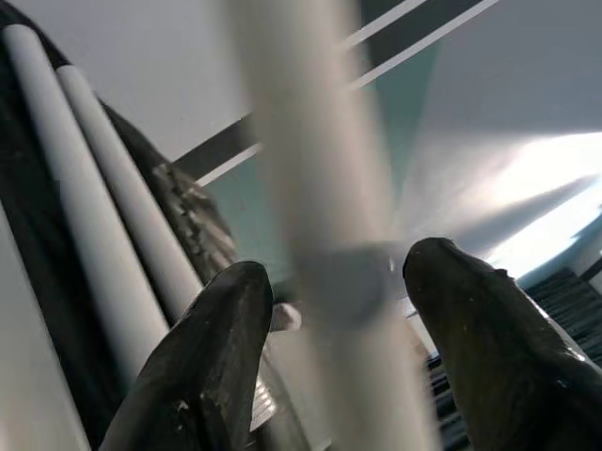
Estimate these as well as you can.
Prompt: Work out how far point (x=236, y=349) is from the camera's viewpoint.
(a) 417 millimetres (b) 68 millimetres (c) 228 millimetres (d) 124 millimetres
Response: (b)

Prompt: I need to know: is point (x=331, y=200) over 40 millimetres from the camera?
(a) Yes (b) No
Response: (a)

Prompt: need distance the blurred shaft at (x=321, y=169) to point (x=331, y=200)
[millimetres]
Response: 8 millimetres.

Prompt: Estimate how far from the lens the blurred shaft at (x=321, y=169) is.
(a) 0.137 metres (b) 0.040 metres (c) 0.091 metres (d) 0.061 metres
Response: (c)

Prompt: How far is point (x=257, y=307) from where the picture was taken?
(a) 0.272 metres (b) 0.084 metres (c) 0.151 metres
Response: (b)

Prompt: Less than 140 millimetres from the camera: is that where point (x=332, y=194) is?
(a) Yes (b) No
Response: (a)

